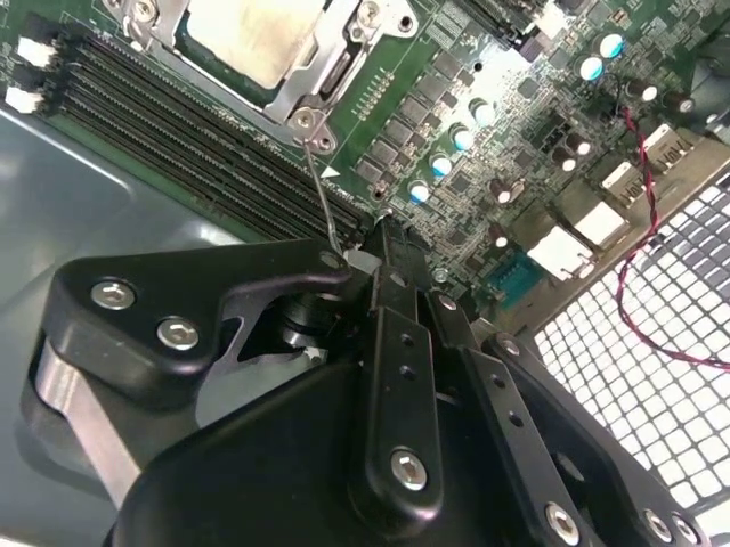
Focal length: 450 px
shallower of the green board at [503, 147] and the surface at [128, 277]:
surface at [128, 277]
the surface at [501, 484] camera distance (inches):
2.7
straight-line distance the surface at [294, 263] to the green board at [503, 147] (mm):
127
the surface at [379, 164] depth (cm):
19.5
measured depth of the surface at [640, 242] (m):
0.171
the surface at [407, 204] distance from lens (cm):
20.6
